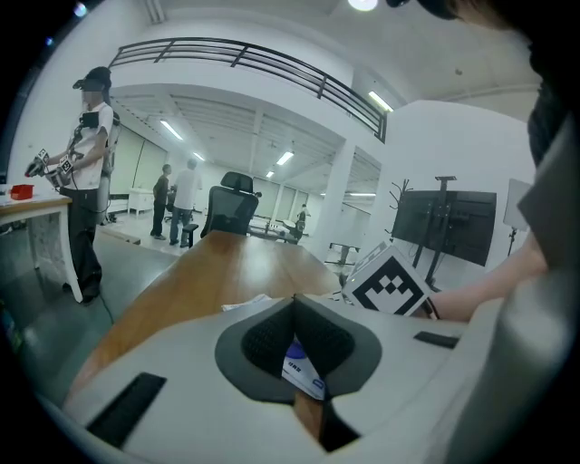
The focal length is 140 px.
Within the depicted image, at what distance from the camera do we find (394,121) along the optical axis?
1.90m

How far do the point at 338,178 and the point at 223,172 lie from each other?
17.434 feet

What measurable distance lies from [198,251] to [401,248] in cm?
223.2

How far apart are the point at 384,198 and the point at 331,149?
1.56 metres

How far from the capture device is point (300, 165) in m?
4.07

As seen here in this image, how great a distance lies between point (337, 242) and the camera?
2.73 meters

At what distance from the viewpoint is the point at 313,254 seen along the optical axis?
7.150 feet

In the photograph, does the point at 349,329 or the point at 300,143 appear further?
the point at 300,143

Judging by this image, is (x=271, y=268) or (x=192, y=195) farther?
(x=192, y=195)

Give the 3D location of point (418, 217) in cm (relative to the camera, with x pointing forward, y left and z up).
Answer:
(128.0, -152.2, 16.2)

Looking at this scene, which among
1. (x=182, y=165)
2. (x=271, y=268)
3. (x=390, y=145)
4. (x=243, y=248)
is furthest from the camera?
(x=182, y=165)

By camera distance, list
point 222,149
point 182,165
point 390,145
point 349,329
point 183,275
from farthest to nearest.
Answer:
1. point 182,165
2. point 222,149
3. point 390,145
4. point 183,275
5. point 349,329

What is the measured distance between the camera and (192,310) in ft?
0.67

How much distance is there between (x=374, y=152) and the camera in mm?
2052

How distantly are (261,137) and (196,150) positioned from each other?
11.652 feet

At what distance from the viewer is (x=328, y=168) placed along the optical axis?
3.60 metres

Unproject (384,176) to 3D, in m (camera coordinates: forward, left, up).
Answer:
(2.133, -1.733, 1.021)

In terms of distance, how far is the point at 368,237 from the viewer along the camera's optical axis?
231.1 cm

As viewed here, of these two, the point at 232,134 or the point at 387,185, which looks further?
the point at 232,134

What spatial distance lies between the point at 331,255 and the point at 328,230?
246.2 centimetres

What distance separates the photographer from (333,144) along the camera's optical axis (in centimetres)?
246.4

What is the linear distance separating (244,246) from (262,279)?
0.29 metres

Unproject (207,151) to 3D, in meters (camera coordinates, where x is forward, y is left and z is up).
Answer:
(4.282, 3.166, 3.028)
